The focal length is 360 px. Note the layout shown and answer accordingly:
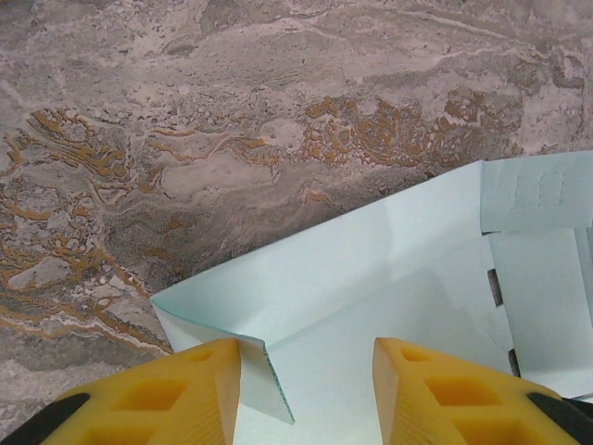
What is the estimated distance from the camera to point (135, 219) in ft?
0.40

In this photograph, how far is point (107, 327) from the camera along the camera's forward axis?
0.12 metres

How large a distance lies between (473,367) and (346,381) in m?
0.09

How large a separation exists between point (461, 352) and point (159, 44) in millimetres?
182

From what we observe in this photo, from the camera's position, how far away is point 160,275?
12.6cm

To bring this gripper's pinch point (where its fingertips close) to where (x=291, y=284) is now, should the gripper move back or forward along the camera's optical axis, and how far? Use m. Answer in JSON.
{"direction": "forward", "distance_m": 0.043}

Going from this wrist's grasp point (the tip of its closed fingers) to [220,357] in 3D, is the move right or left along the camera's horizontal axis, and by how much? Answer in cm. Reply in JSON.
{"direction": "left", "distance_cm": 1.9}

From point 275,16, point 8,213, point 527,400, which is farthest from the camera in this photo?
point 275,16

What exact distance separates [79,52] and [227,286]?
90 mm

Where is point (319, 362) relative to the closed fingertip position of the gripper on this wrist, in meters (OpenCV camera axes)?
(0.006, 0.021, 0.054)

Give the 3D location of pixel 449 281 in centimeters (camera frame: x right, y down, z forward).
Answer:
(6.9, 2.7, 16.8)

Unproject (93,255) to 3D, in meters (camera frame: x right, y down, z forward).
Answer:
(-0.068, 0.011, 0.118)

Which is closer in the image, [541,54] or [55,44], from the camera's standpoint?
[55,44]

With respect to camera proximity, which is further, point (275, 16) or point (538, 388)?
point (275, 16)

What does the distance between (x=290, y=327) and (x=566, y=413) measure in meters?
0.10

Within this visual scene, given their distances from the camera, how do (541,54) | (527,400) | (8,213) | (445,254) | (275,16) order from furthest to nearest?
(541,54)
(445,254)
(275,16)
(8,213)
(527,400)

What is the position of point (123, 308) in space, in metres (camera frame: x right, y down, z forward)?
(-0.060, 0.029, 0.122)

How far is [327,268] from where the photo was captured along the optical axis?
5.56 inches

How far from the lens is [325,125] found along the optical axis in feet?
0.48

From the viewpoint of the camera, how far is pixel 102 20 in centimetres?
11.6

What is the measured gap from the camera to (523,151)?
185mm

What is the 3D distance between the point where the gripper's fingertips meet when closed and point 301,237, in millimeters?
52

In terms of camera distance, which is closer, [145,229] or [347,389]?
[145,229]

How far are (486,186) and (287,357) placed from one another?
0.12 meters

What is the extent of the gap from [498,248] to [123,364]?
16.7 cm

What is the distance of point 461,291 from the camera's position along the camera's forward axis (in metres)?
0.17

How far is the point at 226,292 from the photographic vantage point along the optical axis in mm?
126
